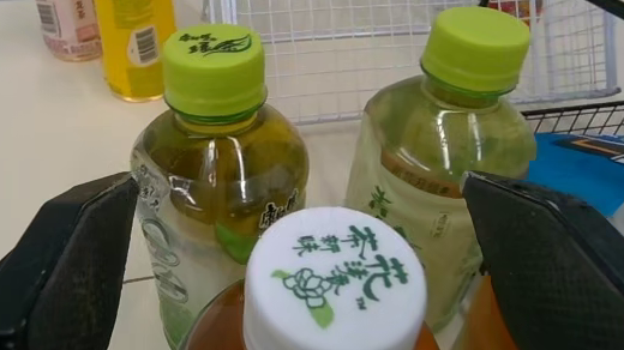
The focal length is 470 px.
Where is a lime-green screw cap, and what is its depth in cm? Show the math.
Pixel: (478, 46)
Endpoints: (431, 33), (521, 63)
Size in pixels = √((521 - 431)² + (63 - 33)²) = 95 px
Actual size ≈ 2.8 cm
Distance from the camera = focal length × actual size / size in pixels = 470 × 2.8 / 95 = 13.9 cm
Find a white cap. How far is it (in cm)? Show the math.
Pixel: (334, 282)
Endpoints: (246, 278), (418, 335)
Size in pixels = √((418 - 246)² + (335 - 278)²) = 181 px
Actual size ≈ 2.6 cm
Distance from the camera = focal length × actual size / size in pixels = 470 × 2.6 / 181 = 6.8 cm
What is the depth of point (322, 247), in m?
0.08
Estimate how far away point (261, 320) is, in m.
0.07
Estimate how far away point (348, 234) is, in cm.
7.8
